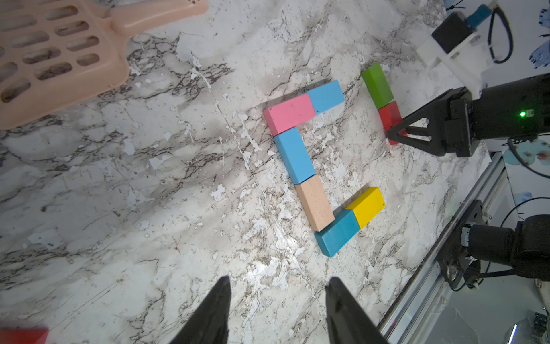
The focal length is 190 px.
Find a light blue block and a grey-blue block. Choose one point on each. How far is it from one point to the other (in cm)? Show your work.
Light blue block: at (289, 141), depth ≈ 22.3 cm
Grey-blue block: at (341, 231), depth ≈ 24.7 cm
Offset across the image ≈ 12.4 cm
Depth offset = 24.7 − 22.3 = 2.4 cm
Straight-line distance = √(offset across the image² + depth offset²) = √(12.4² + 2.4²) = 12.6 cm
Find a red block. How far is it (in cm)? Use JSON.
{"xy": [390, 115], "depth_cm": 30.7}
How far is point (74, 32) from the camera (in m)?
0.14
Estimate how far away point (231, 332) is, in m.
0.20
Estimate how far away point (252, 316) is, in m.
0.21
